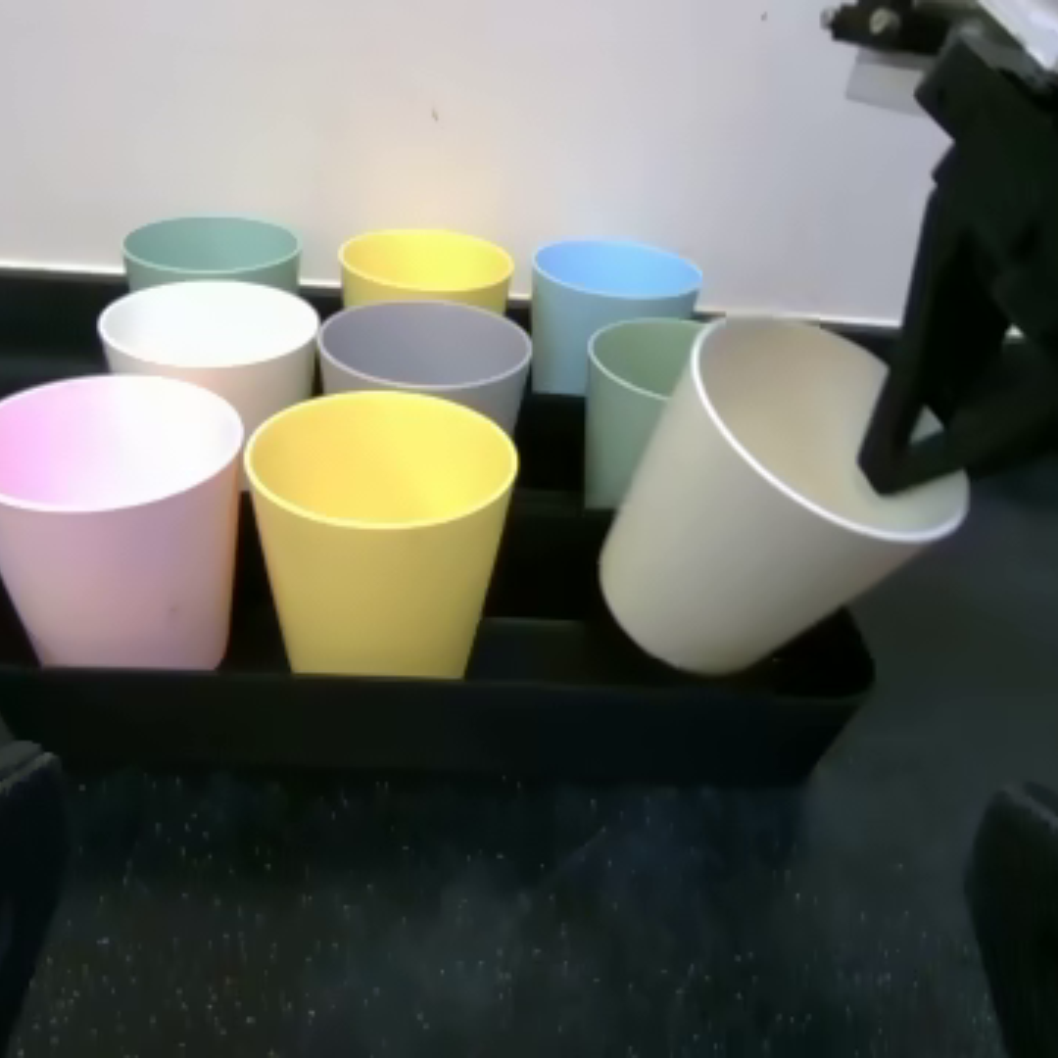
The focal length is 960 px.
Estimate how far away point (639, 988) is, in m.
0.23
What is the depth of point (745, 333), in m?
0.26
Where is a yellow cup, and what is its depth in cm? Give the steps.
Pixel: (383, 468)
Edge pixels: (373, 675), (383, 393)
Span in the image = sqrt((383 - 373)**2 + (675 - 393)**2) = 282 px
True span ~ 8.5 cm
Distance = focal length * true span / span in the image = 960 * 8.5 / 282 = 28.9 cm
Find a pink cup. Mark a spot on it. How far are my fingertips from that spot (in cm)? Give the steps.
Where the fingertips would meet: pixel (472, 884), depth ~ 9.6 cm
Pink cup: pixel (95, 459), depth ~ 28.9 cm
Forward = object depth - fingertip depth = 28.9 - 9.6 = 19.3 cm
Right of the fingertips ~ -11.4 cm
Down from the fingertips ~ -5.8 cm
Distance = sqrt(forward**2 + right**2 + down**2) = sqrt(19.3**2 + (-11.4)**2 + (-5.8)**2) = 23.2 cm
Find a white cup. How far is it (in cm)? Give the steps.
Pixel: (756, 539)
Edge pixels: (680, 385), (832, 609)
Span in the image = sqrt((832 - 680)**2 + (609 - 385)**2) = 271 px
True span ~ 7.2 cm
Distance = focal length * true span / span in the image = 960 * 7.2 / 271 = 25.5 cm
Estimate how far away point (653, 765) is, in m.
0.28
